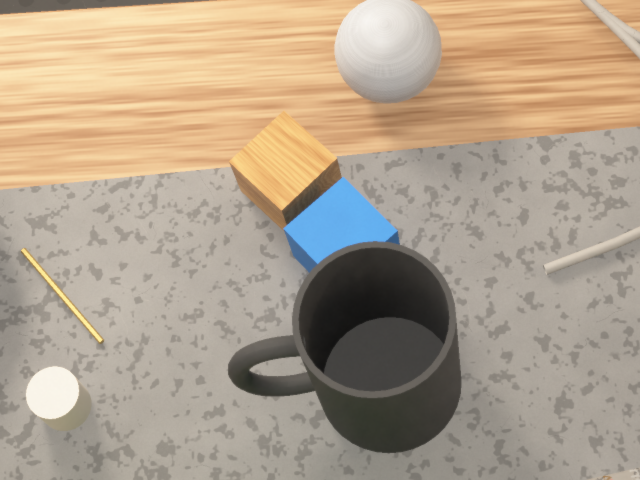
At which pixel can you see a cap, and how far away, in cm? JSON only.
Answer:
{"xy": [58, 398], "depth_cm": 76.3}

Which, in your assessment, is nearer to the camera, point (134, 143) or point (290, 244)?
point (290, 244)

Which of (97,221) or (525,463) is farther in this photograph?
(97,221)

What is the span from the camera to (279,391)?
74.7cm

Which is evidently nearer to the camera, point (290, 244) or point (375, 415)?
point (375, 415)

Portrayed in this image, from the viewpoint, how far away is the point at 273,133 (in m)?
0.79

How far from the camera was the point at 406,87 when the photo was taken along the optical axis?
795 millimetres

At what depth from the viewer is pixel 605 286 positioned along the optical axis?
0.78 metres

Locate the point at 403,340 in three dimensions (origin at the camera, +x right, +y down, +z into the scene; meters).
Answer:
(0.042, 0.051, 0.777)

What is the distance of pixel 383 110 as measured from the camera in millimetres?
830

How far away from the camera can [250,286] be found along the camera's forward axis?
801 millimetres

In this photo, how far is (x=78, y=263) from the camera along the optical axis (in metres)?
0.82

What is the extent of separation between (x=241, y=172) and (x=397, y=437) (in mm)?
158

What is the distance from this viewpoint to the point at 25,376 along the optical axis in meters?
0.80

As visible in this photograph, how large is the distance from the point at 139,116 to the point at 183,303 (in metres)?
0.11

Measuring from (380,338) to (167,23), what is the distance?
0.737 feet

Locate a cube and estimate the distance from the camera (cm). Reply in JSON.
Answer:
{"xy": [284, 170], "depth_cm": 77.9}

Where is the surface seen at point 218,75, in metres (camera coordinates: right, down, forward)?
(-0.056, -0.091, 0.849)

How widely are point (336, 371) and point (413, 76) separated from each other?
0.515ft
